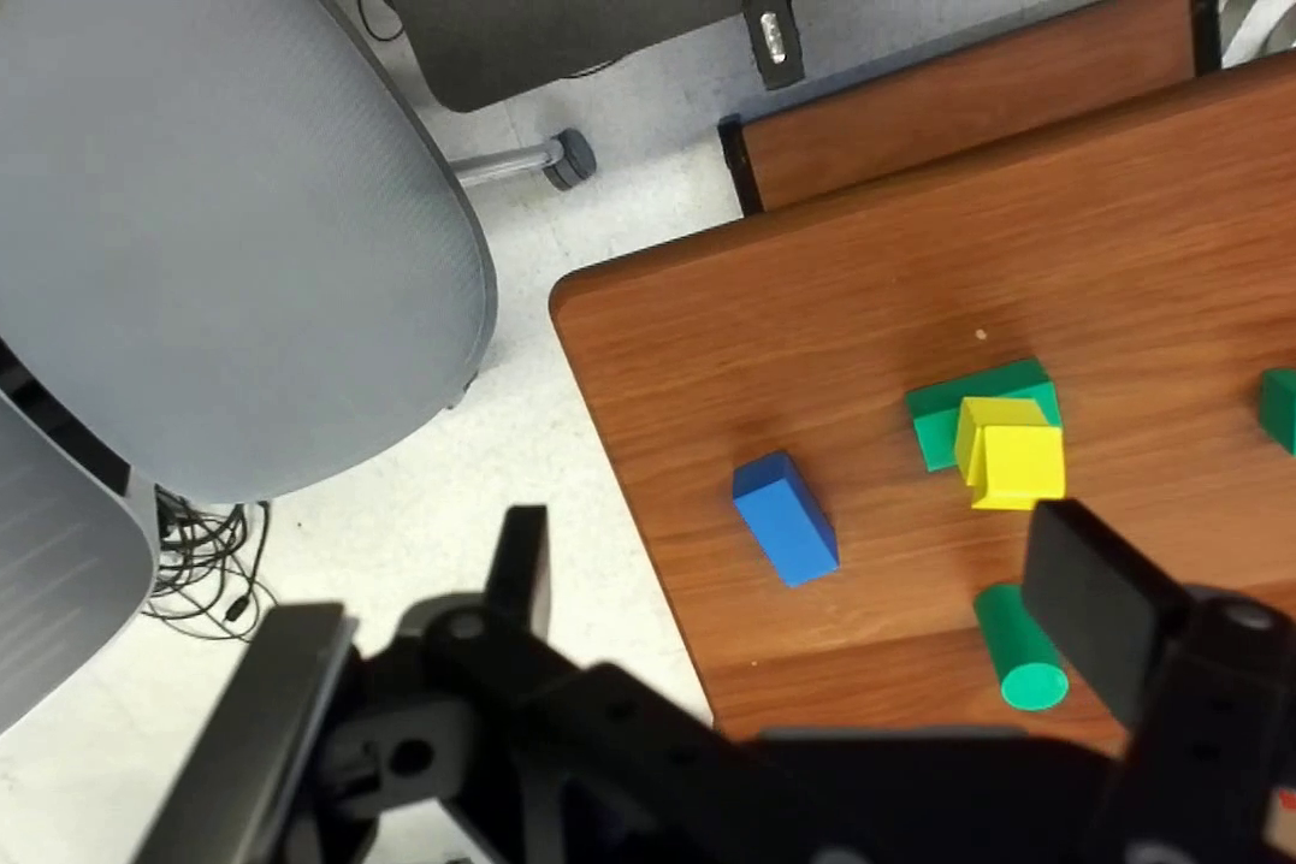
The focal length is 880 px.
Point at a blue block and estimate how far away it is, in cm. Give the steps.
Location: (786, 524)
Opposite edges: (750, 463), (820, 576)
Size in the image = √((820 - 750)² + (576 - 463)²) = 133 px
Actual size ≈ 6.7 cm
Depth = focal length × actual size / size in the image = 880 × 6.7 / 133 = 44.3 cm
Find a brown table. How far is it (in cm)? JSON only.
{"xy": [1185, 229], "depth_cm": 37.1}
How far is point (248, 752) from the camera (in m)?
0.086
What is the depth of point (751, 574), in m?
0.495
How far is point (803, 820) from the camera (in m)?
0.073
